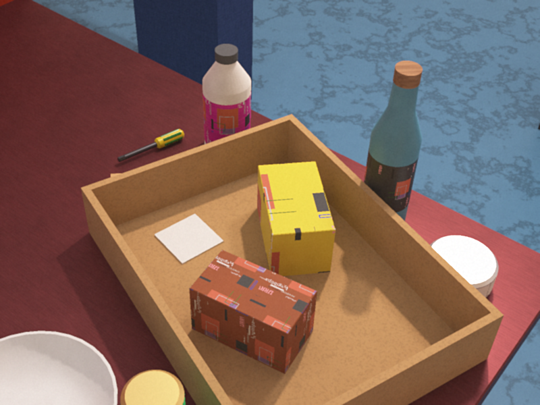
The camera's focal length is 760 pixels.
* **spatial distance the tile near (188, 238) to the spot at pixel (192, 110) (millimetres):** 278
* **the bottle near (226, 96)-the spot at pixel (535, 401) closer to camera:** bottle near (226, 96)
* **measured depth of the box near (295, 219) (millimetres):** 872
